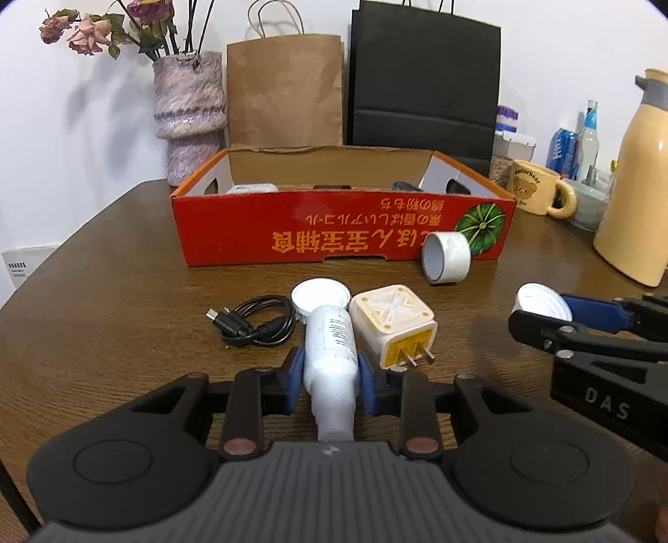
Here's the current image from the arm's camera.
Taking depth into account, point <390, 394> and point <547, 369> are 6.3 inches apart.
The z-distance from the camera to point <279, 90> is 18.1 inches.
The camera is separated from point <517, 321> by 6.2 inches.
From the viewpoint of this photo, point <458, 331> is 8.6 inches away.
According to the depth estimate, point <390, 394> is 4.0 inches from the camera.
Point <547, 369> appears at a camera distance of 7.1 inches.
